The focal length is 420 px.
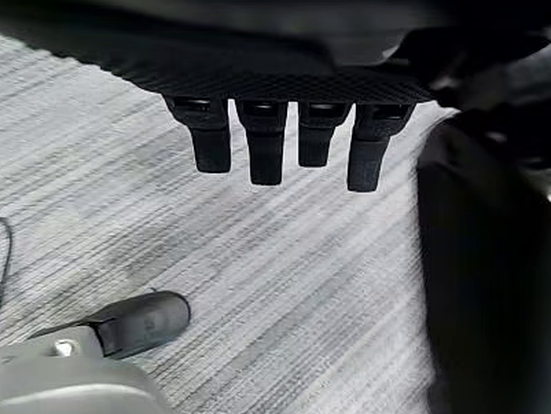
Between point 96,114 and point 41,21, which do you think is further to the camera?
point 96,114

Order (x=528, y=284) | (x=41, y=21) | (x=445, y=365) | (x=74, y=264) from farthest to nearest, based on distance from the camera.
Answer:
(x=74, y=264) > (x=445, y=365) > (x=528, y=284) > (x=41, y=21)

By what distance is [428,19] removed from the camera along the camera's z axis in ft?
0.176

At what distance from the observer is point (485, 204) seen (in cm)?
9.5

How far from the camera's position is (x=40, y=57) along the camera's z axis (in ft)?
1.921

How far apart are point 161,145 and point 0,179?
19.1 cm

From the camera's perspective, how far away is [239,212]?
603 millimetres

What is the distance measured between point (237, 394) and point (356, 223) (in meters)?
0.292

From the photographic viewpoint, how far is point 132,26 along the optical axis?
6.1 cm

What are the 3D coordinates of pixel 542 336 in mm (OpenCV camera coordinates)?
(64, 31, 96)

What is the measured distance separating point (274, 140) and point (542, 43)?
0.118 metres

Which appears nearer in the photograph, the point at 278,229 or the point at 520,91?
the point at 520,91

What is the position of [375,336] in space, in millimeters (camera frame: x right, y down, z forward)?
(151, 192, 624)

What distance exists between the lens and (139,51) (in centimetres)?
7.0

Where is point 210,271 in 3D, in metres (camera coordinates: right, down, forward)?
(-0.085, 0.086, 0.582)

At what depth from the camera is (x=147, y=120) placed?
60.0 cm

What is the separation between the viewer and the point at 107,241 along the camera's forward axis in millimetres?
561

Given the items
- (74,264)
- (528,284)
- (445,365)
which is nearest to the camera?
(528,284)

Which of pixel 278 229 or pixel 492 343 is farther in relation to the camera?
pixel 278 229

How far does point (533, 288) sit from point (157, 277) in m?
0.522

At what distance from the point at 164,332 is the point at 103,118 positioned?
0.293m

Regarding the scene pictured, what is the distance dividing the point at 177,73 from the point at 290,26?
0.031 meters

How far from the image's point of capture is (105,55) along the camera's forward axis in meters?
0.073
